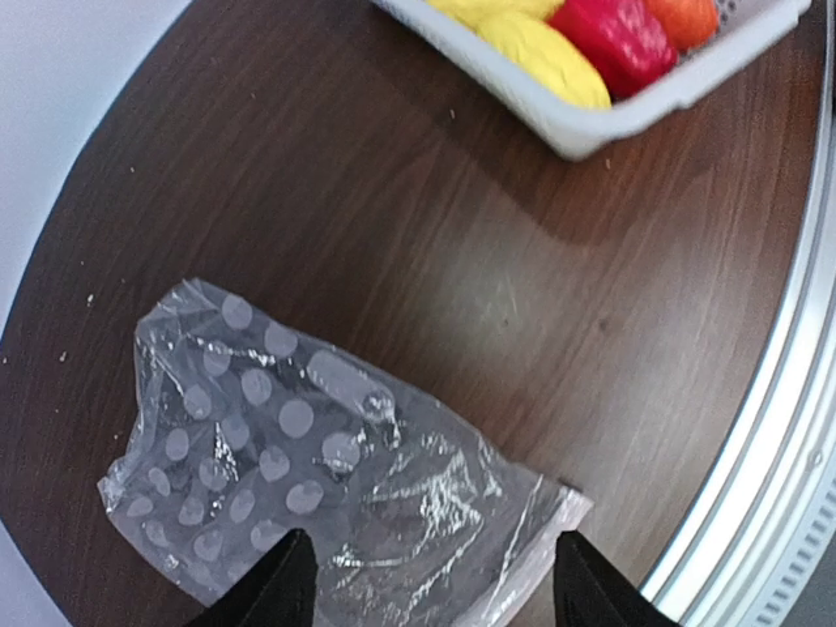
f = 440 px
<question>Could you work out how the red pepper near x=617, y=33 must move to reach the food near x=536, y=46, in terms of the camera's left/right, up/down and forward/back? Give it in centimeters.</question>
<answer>left 5.4 cm; down 1.2 cm; forward 1.1 cm</answer>
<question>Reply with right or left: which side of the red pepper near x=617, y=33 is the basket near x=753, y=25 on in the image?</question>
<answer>right</answer>
